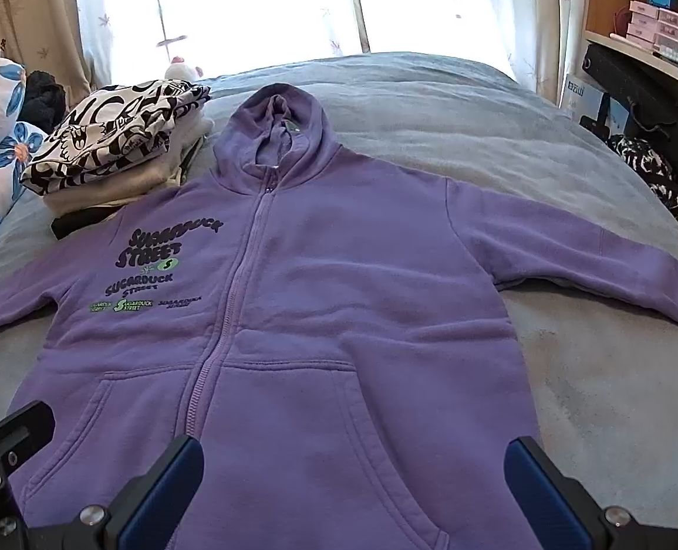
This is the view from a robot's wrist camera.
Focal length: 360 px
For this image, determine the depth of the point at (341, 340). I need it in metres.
Approx. 0.281 metres.

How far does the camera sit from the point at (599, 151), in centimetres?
Approx. 58.0 centimetres.

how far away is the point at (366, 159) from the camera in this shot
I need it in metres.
Approx. 0.505 metres.

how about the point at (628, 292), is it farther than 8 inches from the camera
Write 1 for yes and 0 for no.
1

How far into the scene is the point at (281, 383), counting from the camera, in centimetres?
Approx. 25.1 centimetres.

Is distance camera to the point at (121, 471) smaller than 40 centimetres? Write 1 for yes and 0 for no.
1

